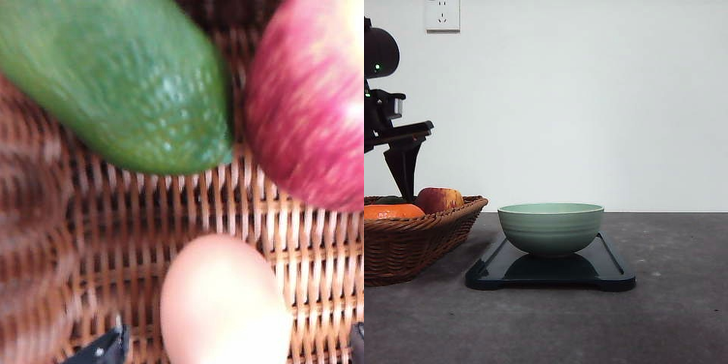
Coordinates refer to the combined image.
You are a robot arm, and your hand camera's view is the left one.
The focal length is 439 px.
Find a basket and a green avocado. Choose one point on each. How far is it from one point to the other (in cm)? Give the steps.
Basket: at (8, 242), depth ≈ 13.6 cm
Green avocado: at (114, 83), depth ≈ 11.6 cm
Difference in the image plane ≈ 5.7 cm
Depth difference = 13.6 - 11.6 = 2.0 cm
Straight-line distance = √(difference in the image plane² + depth difference²) = √(5.7² + 2.0²) = 6.0 cm
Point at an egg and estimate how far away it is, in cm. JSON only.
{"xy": [224, 323], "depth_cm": 13.8}
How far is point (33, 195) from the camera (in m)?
0.15
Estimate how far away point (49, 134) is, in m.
0.16
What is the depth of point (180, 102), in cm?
12.4
